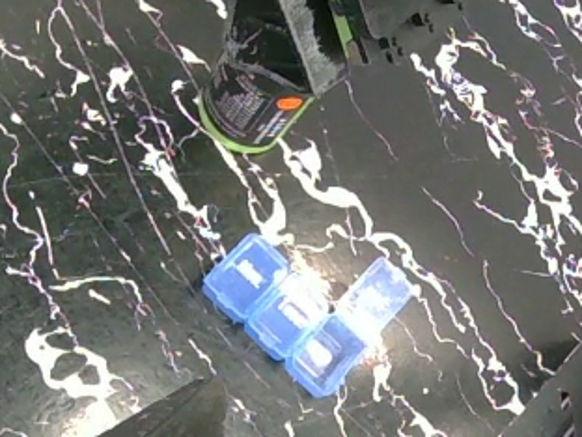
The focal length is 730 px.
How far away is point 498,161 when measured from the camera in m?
0.484

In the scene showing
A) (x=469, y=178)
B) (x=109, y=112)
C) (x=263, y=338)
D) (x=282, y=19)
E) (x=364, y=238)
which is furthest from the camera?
(x=469, y=178)

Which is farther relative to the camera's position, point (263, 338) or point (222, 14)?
point (222, 14)

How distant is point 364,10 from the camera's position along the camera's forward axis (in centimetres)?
25.9

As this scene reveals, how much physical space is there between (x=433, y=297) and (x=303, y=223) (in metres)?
0.091

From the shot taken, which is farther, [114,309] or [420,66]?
[420,66]

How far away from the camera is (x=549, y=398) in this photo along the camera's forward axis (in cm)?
44.0

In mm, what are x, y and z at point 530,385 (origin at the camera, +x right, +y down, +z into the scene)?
(150, 104, 435)

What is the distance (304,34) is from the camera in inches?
10.87

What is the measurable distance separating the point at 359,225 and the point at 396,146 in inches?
2.42

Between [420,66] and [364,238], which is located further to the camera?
[420,66]

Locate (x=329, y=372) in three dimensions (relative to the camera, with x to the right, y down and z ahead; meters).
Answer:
(0.020, 0.079, 0.368)

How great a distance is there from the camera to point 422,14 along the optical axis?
276 mm

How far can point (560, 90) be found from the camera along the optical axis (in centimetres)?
52.8

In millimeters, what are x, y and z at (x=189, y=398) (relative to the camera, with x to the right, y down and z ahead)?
(-18, 32, 129)

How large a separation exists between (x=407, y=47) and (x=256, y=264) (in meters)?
0.138

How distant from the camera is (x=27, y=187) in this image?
1.203ft

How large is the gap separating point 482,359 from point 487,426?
0.041 metres

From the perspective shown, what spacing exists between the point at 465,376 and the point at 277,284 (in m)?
0.135

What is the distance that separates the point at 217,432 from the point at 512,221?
1.204 ft

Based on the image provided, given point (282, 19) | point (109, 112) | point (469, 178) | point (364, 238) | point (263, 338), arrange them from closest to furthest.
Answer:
point (282, 19) < point (263, 338) < point (109, 112) < point (364, 238) < point (469, 178)

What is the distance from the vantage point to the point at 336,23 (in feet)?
0.889

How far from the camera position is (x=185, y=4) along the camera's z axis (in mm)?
432
